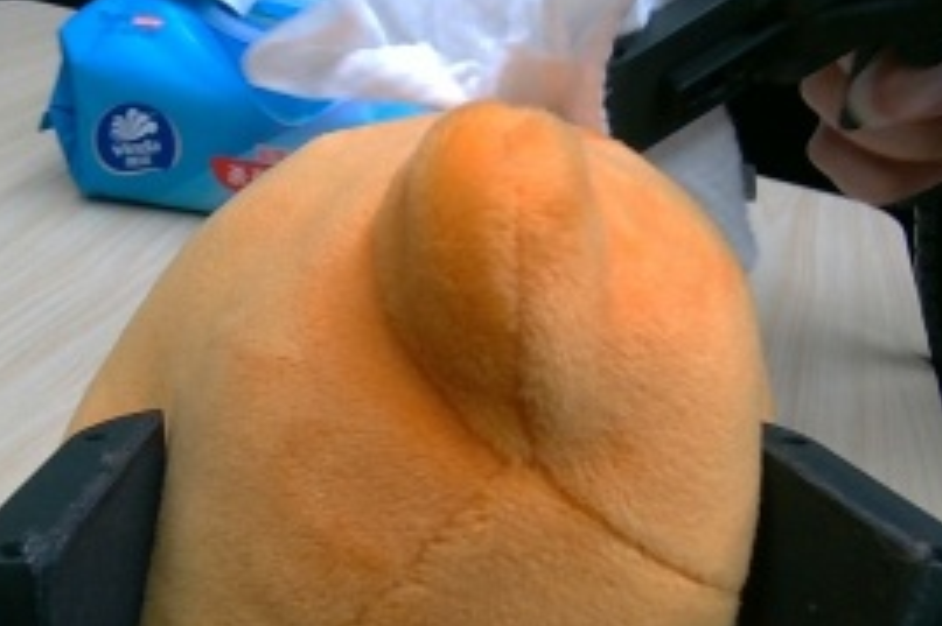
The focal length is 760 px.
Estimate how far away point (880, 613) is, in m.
0.067
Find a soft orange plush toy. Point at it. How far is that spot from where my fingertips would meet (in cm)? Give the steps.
Where the fingertips would meet: pixel (429, 459), depth ~ 11.4 cm
Soft orange plush toy: pixel (439, 347), depth ~ 6.7 cm
Ahead = object depth - fingertip depth = 6.7 - 11.4 = -4.7 cm
Right of the fingertips ~ -0.3 cm
Down from the fingertips ~ -1.3 cm
Total distance = sqrt(ahead**2 + right**2 + down**2) = sqrt((-4.7)**2 + (-0.3)**2 + (-1.3)**2) = 4.9 cm
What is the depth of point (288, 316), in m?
0.076
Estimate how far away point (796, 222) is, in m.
0.377
